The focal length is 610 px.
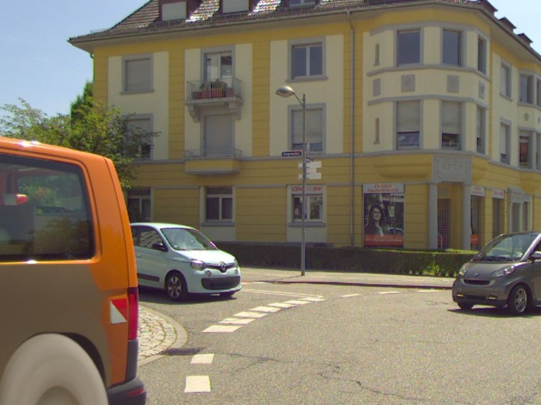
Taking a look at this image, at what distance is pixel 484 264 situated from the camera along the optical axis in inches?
455

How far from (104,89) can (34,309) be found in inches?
1218

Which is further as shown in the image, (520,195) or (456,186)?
(520,195)

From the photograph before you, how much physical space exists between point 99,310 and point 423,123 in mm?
23961

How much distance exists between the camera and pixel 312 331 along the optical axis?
8.61 metres

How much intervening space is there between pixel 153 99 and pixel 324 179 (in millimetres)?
9940

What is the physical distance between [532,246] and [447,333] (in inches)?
155

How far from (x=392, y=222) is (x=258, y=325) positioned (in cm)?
1916

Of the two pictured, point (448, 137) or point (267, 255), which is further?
point (448, 137)

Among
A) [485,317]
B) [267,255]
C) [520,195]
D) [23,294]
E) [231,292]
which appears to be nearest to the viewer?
[23,294]

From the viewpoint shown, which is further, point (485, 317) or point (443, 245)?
point (443, 245)

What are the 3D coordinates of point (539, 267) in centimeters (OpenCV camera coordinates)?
(514, 119, 1134)

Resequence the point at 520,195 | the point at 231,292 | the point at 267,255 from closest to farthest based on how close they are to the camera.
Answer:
the point at 231,292 → the point at 267,255 → the point at 520,195

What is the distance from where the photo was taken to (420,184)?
26.5m

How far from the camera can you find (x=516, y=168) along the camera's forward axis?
33615 millimetres

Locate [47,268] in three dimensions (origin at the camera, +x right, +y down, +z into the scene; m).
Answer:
(-1.22, 0.35, 3.39)

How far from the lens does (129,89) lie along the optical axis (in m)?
32.2

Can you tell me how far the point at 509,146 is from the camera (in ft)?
108

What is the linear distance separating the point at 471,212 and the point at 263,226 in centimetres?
1028

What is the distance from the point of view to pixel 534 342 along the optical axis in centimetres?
768

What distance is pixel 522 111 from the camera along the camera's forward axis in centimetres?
3378

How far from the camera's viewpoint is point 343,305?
1144 centimetres

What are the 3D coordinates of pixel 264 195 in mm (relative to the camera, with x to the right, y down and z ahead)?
(-260, -320, 29201)
